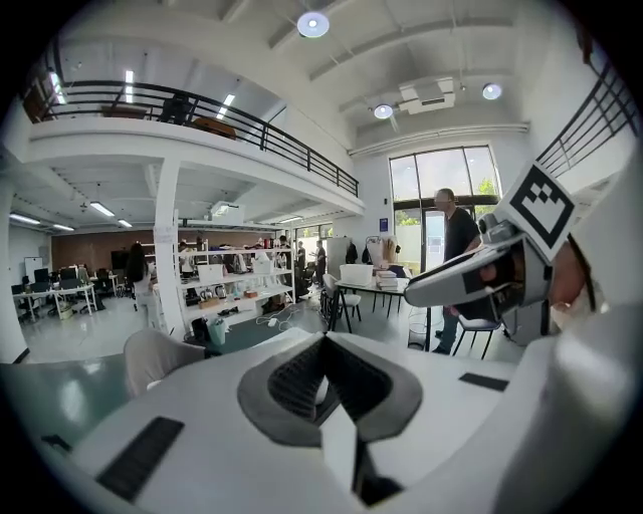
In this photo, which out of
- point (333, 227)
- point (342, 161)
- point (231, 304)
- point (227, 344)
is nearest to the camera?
point (227, 344)

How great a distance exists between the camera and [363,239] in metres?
5.26

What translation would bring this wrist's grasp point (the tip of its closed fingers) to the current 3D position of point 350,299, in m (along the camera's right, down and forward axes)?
(0.386, 0.530, 1.867)

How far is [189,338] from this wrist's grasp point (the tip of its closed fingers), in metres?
2.18

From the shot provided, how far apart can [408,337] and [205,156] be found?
3.65 metres

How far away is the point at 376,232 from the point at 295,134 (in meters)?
3.85

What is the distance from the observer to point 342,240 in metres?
5.41

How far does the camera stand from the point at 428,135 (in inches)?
130.26

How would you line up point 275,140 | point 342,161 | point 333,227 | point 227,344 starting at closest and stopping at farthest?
point 227,344 < point 275,140 < point 342,161 < point 333,227

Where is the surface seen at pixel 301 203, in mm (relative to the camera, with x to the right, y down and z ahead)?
(-567, -1602, 4387)

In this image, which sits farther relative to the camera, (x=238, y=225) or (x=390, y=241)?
(x=390, y=241)

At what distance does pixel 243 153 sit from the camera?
1.89 meters

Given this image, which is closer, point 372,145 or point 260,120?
point 260,120

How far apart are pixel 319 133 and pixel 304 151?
1177mm

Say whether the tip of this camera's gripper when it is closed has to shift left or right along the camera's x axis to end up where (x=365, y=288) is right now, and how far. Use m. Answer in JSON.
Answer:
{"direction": "right", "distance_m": 0.467}

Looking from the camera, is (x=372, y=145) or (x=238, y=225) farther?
(x=372, y=145)

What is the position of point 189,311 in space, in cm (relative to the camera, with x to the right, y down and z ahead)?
(-185.9, 78.4, 167.8)

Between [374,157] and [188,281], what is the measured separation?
6.34 meters

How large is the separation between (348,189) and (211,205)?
13.577 feet

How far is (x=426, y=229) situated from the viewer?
13.790 feet

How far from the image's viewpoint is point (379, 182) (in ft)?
15.79

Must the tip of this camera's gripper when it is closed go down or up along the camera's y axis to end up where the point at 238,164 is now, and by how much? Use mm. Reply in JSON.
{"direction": "up", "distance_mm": 1465}

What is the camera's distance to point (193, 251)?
1.64 meters

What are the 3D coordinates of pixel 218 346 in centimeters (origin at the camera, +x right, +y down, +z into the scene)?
(-123.4, 109.5, 146.6)

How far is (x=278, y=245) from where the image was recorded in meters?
2.96

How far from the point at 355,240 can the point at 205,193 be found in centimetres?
479.9

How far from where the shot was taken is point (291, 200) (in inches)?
163.63
